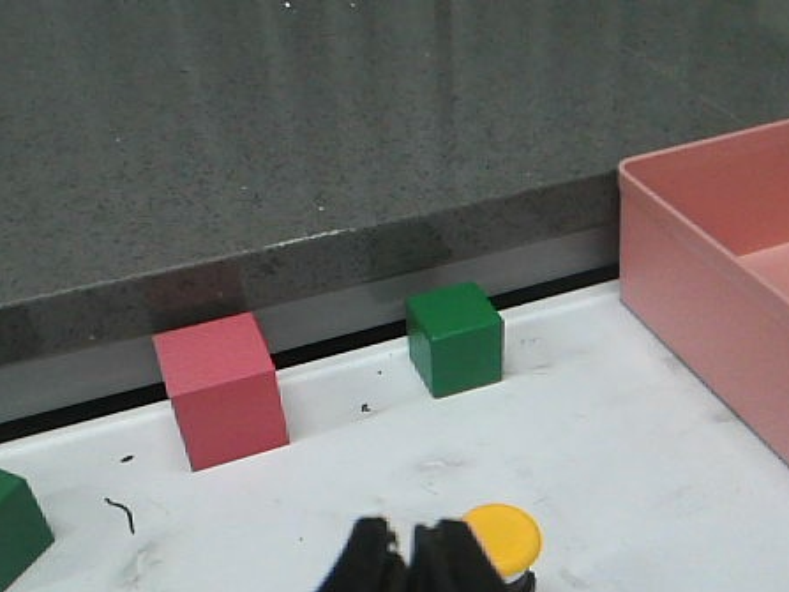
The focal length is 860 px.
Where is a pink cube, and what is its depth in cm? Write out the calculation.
Position in the image: (217, 370)
Opposite edges: (205, 325), (243, 457)
Size in the image = √((243 − 205)² + (457 − 325)²) = 137 px
Real size ≈ 8.1 cm
Depth = focal length × real size / size in the image = 860 × 8.1 / 137 = 50.8 cm
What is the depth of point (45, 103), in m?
0.69
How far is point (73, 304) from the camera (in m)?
0.50
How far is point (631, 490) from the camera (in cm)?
48.3
